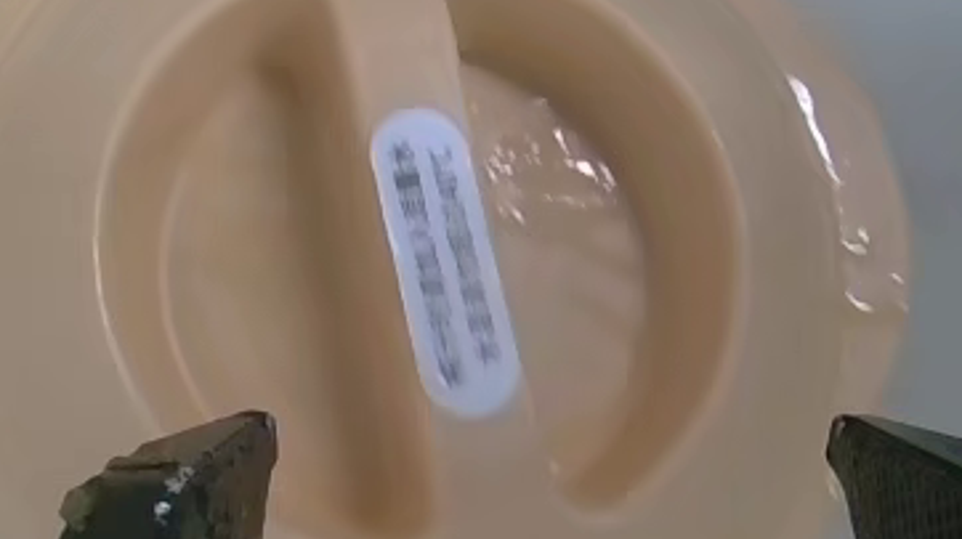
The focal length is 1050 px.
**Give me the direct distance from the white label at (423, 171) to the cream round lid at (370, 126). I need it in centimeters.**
A string stretched from the white label at (423, 171) to the cream round lid at (370, 126) would measure 0.9 centimeters.

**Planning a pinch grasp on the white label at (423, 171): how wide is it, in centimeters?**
To fit around the white label at (423, 171), the fingers should spread 1.2 centimeters.

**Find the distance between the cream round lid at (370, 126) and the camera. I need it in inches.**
Measured from the camera, the cream round lid at (370, 126) is 5.2 inches away.

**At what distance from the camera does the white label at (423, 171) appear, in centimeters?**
The camera sees the white label at (423, 171) at a depth of 13.2 centimeters.

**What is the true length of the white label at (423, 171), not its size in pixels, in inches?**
From one end to the other, the white label at (423, 171) is roughly 1.6 inches.

